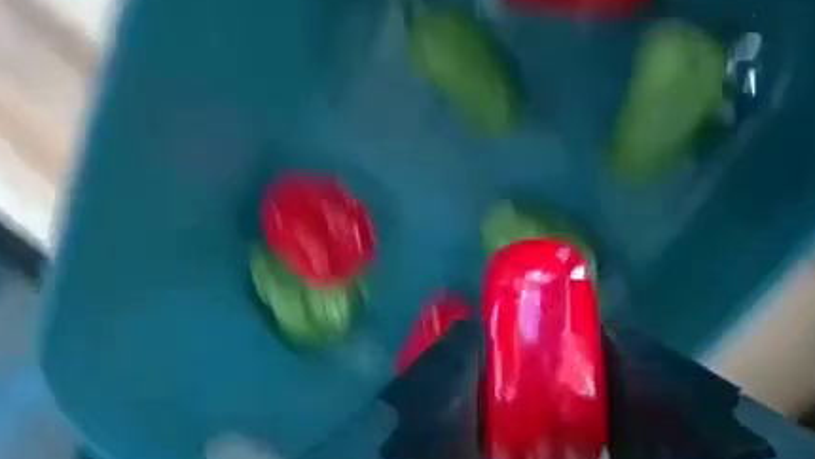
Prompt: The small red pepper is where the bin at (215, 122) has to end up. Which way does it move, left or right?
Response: right

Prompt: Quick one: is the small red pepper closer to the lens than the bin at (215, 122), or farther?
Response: closer

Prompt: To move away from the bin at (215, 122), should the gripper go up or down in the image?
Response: down

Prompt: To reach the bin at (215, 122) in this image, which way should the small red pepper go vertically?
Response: up

